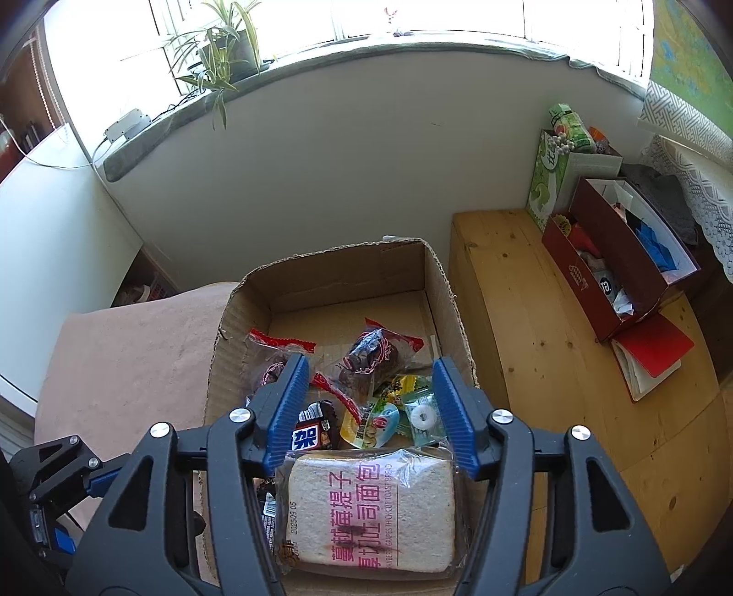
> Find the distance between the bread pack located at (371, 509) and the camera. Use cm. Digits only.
12.2
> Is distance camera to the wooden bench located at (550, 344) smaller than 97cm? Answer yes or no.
Yes.
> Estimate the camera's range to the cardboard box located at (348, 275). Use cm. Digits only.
24.6
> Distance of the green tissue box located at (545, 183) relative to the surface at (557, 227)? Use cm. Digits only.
11.9
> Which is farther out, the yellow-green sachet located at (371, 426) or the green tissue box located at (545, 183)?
green tissue box
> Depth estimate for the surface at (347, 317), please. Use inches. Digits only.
10.2
